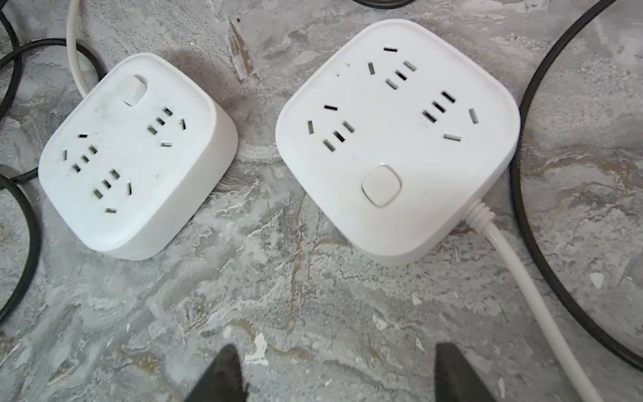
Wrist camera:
depth of the spot at (492, 239) -> 6.8 in
Find the depth of the spot at (135, 183). -> 8.7 in
Tell me the distance from the viewpoint to the spot at (247, 293). -> 8.6 in
Depth estimate for the spot at (83, 178), please. -> 9.1 in
please estimate depth for the spot at (325, 28) -> 9.9 in
Is the spot at (441, 177) nearer to the camera than the spot at (158, 242), or the other way round? -> the spot at (441, 177)
distance the spot at (135, 183) and the spot at (441, 177) -> 6.3 in
How far would I have to move to get from the spot at (325, 28) to the spot at (83, 178) in a straight line? -> 6.5 in
